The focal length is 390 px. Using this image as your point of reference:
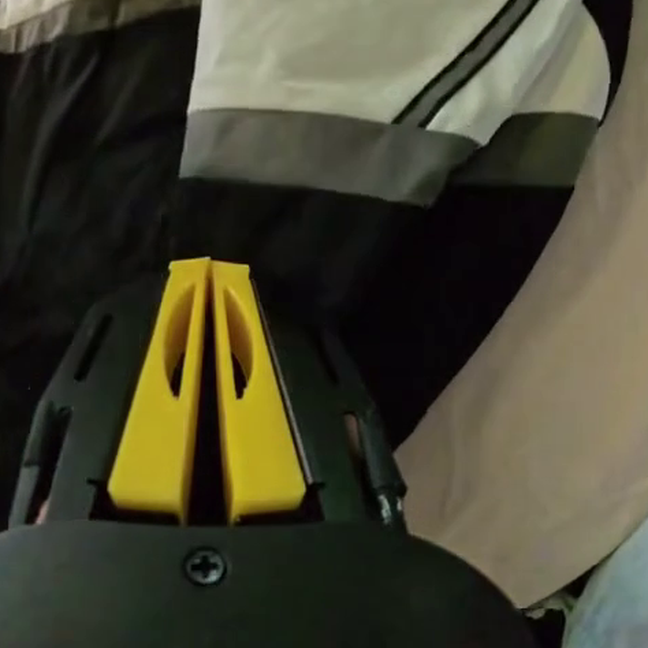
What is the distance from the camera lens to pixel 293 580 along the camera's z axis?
0.05 metres

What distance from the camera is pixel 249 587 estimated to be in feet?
0.16

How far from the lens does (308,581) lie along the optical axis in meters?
0.05

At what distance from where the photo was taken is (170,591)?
0.147 ft

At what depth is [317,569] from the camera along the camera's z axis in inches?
2.09

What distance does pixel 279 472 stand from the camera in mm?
72
